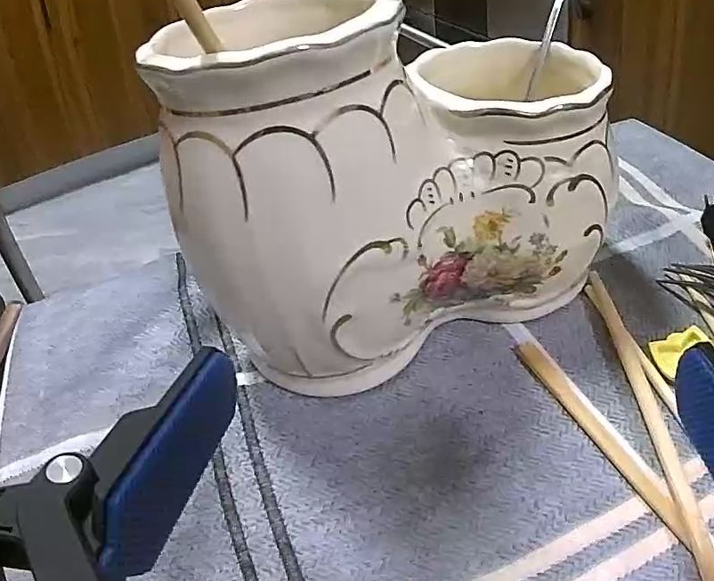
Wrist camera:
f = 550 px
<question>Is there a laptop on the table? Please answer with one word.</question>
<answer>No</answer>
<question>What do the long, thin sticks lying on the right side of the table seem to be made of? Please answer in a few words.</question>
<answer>Light-coloured wood</answer>
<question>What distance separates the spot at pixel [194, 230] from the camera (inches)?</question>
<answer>6.3</answer>
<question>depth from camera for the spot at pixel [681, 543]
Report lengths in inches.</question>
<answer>5.4</answer>
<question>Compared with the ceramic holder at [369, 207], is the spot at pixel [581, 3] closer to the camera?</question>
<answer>No.</answer>
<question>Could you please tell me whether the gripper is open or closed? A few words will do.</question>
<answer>It is open.</answer>
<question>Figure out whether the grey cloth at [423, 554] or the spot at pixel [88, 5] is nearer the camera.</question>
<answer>grey cloth at [423, 554]</answer>
